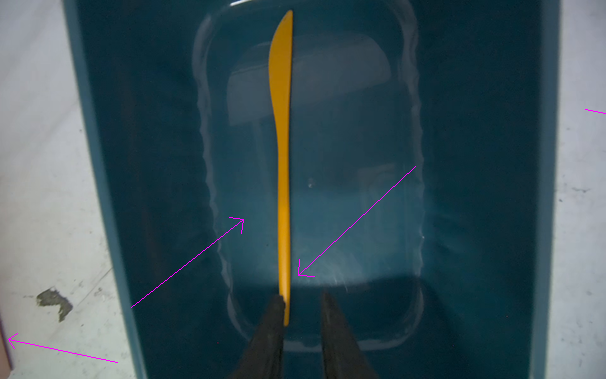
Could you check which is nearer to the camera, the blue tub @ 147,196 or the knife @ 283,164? the blue tub
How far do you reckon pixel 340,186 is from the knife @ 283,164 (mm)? 39 mm
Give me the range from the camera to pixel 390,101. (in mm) 130 mm
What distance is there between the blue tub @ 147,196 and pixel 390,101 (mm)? 140 mm
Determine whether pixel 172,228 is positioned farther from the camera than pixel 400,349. no
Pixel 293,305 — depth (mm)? 151 mm
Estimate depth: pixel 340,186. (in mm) 139 mm
